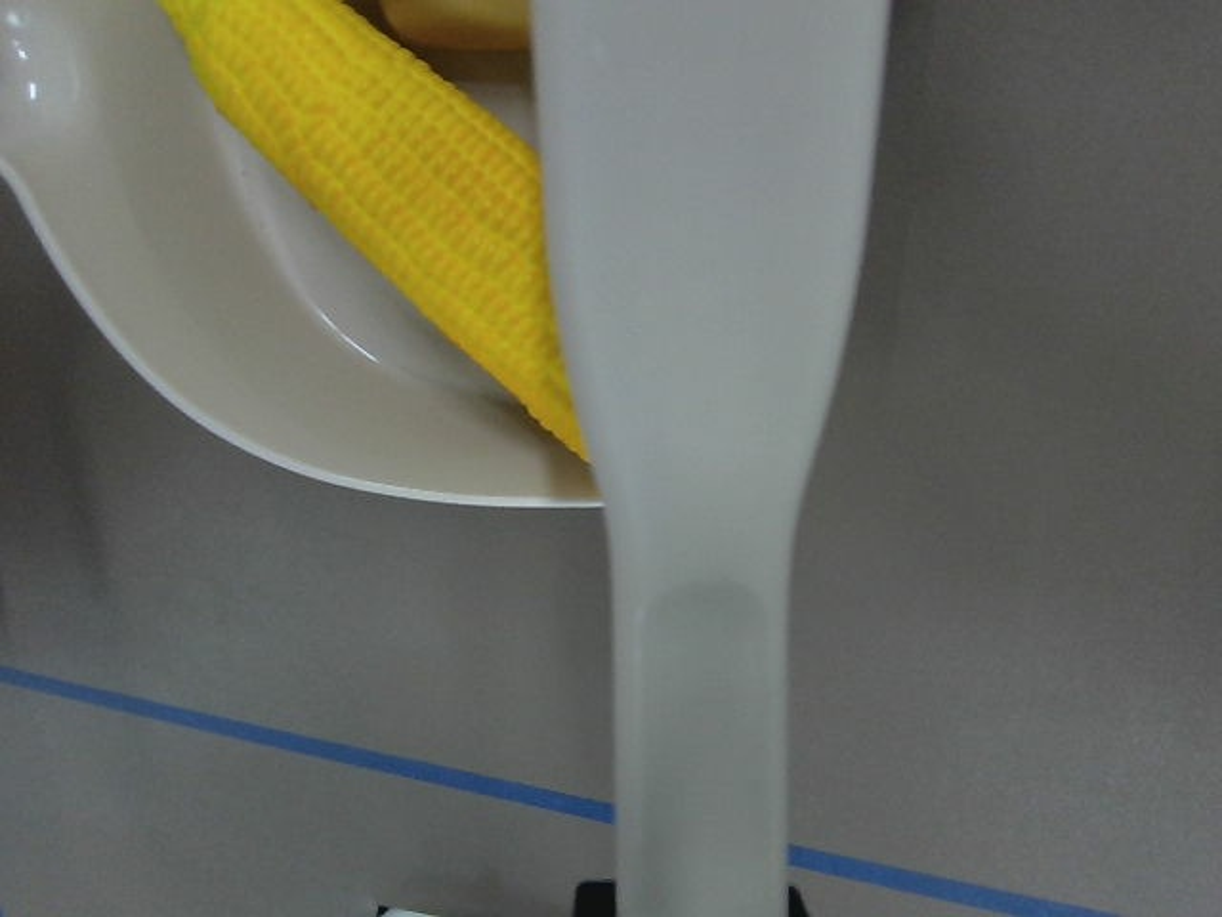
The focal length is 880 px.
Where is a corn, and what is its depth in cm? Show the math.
Location: (426, 182)
Edges: (356, 245), (484, 112)
Size in pixels = √((484 - 356)² + (245 - 112)²) = 185 px
Real size ≈ 4.5 cm
Depth = focal length · real size / size in pixels = 880 · 4.5 / 185 = 21.4 cm
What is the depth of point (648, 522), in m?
0.121
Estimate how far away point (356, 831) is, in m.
0.402
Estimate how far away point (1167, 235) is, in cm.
23.2
